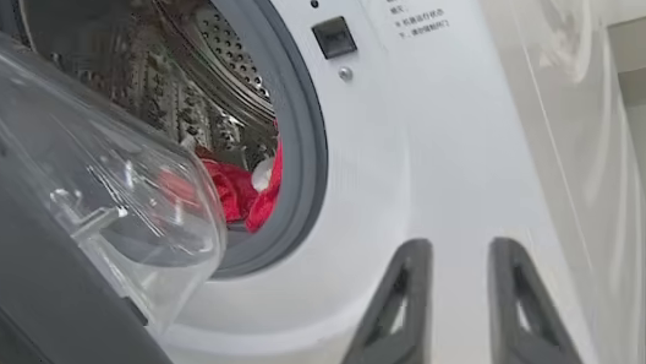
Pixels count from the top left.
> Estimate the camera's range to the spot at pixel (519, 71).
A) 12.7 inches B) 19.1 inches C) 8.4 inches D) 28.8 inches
A
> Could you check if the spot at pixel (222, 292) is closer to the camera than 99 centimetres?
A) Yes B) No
A
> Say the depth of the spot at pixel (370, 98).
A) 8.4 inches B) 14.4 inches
B
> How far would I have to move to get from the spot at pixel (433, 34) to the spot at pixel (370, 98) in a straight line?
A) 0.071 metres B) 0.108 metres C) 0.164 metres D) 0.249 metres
A
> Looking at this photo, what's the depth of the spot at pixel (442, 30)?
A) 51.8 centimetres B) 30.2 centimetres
B
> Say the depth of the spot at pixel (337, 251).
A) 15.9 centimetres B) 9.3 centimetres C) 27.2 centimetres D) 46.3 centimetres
D
